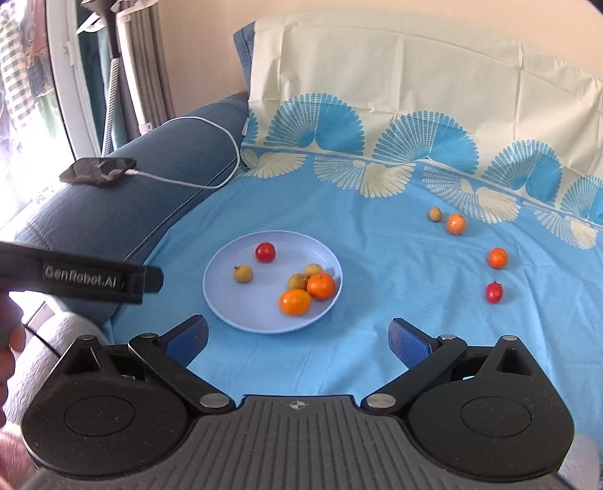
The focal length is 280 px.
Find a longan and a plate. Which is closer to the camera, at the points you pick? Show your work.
Longan: pixel (435, 214), depth ≈ 49.7 cm
Plate: pixel (245, 313), depth ≈ 36.4 cm
Depths: 36.4 < 49.7
Closer: plate
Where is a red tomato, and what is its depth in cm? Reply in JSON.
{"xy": [494, 292], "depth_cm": 34.9}
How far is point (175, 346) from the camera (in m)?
0.095
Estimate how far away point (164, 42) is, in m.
0.788
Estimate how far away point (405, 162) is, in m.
0.632
